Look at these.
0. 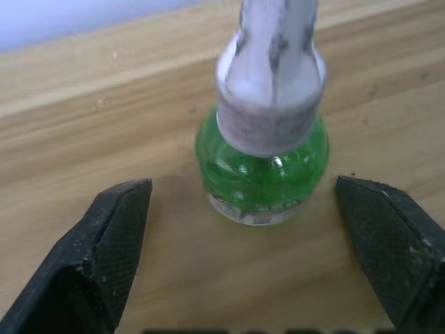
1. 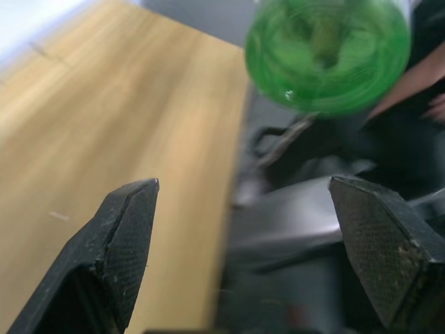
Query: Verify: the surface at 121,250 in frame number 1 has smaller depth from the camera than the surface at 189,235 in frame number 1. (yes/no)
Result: Yes.
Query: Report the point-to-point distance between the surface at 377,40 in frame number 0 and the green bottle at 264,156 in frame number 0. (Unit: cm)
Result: 12.4 centimeters.
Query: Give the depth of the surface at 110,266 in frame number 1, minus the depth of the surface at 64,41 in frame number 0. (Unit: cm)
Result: -10.9 centimeters.
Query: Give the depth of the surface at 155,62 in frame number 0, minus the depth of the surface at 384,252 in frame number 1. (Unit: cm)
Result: 8.8 centimeters.
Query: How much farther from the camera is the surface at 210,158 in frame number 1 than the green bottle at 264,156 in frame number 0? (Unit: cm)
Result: 25.7 centimeters.
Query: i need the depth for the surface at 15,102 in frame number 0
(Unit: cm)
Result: 14.7 centimeters.
